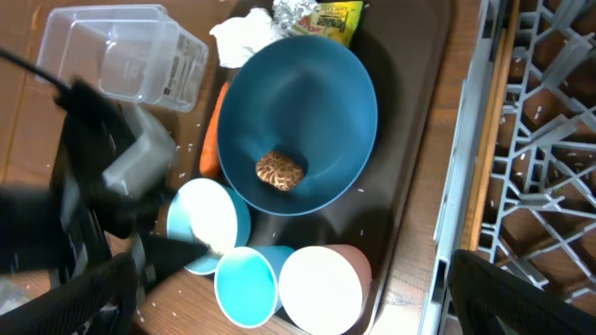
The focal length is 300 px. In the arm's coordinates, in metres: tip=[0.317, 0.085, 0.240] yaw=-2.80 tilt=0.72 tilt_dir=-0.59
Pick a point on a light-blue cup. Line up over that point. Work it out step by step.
Light-blue cup: at (249, 268)
Spot straight below the gripper: (406, 228)
Offset right in the image ≈ -0.160 m
Offset up in the image ≈ -0.047 m
Image right, in the arm's axes = (cos(yaw), sin(yaw)) = (cos(-2.80), sin(-2.80)) = (-0.942, -0.335)
Image up, in the arm's axes = (-sin(yaw), cos(yaw)) = (0.335, -0.942)
Move = offset right × image right + offset up × image up = -0.160 × (-0.942, -0.335) + (-0.047) × (0.335, -0.942) = (0.135, 0.098) m
New position = tip + move = (0.317, 0.085) + (0.135, 0.098) = (0.452, 0.183) m
Length of the move = √(0.135² + 0.098²) = 0.167 m
Already lined up (within 0.02 m)? 0.167 ≥ 0.02, so no
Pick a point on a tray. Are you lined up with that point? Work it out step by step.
Tray: at (398, 42)
Spot straight below the gripper: (406, 228)
Offset right in the image ≈ -0.001 m
Offset up in the image ≈ 0.204 m
Image right, in the arm's axes = (cos(yaw), sin(yaw)) = (cos(-2.80), sin(-2.80)) = (-0.942, -0.335)
Image up, in the arm's axes = (-sin(yaw), cos(yaw)) = (0.335, -0.942)
Move = offset right × image right + offset up × image up = -0.001 × (-0.942, -0.335) + 0.204 × (0.335, -0.942) = (0.069, -0.192) m
New position = tip + move = (0.317, 0.085) + (0.069, -0.192) = (0.386, -0.107) m
Length of the move = √(0.069² + (-0.192)²) = 0.204 m
Lined up (within 0.02 m)? 0.204 ≥ 0.02, so no
